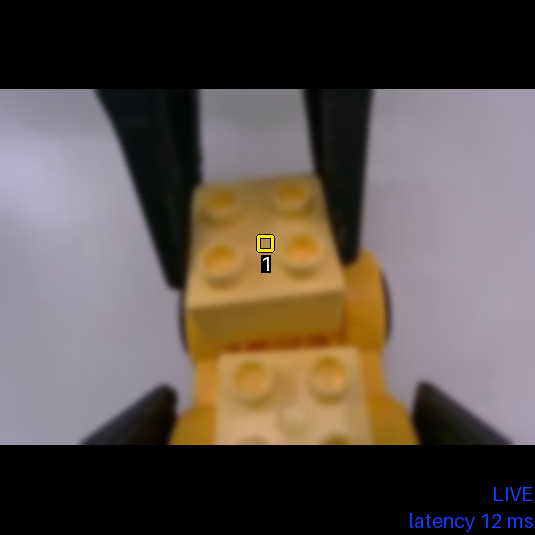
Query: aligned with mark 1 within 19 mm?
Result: No.
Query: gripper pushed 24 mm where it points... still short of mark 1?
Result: No.
